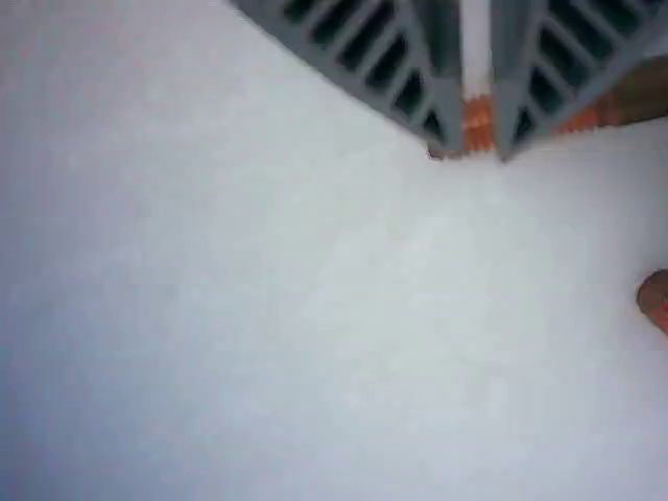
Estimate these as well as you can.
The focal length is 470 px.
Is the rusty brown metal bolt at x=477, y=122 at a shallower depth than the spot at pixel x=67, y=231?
yep

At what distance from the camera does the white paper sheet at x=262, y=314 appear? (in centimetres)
18.6 cm, roughly.

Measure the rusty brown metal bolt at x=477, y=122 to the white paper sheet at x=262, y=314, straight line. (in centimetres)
The distance is about 10.9 cm.

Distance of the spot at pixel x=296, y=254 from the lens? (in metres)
That's 0.196 m.

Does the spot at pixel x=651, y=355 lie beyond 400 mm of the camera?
nope

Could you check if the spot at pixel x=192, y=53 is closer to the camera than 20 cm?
nope

